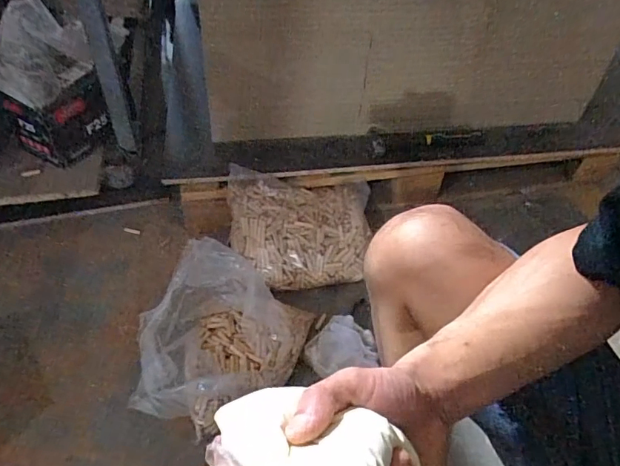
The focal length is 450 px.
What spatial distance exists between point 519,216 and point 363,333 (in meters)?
0.62

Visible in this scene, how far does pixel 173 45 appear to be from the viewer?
5.474ft

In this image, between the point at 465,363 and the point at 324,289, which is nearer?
the point at 465,363

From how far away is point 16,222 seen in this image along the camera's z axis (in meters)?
1.00

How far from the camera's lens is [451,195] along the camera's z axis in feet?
3.73

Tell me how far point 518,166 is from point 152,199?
89.8 cm

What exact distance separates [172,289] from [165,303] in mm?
29

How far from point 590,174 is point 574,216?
0.398 ft

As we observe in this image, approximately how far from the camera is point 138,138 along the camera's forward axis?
1.03m

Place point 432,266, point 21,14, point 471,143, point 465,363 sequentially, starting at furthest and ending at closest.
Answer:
point 471,143 → point 21,14 → point 432,266 → point 465,363

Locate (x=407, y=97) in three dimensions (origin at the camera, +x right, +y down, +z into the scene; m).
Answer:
(0.223, -0.311, 1.040)

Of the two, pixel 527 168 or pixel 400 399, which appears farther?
pixel 527 168

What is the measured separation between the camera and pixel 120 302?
98.2 cm

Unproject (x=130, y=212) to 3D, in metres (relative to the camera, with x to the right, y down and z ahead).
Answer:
(-0.431, -0.049, 1.070)

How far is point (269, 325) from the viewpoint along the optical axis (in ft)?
2.65

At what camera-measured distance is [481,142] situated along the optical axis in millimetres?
1056

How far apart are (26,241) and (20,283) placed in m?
0.11

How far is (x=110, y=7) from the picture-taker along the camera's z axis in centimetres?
140.7

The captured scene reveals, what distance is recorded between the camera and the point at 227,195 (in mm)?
972

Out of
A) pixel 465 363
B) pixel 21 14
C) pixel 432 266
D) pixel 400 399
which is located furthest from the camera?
pixel 21 14

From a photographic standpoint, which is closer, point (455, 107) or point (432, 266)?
point (432, 266)

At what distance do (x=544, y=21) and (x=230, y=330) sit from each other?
2.918 ft

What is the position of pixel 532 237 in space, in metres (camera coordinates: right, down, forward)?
(0.599, 0.011, 1.234)
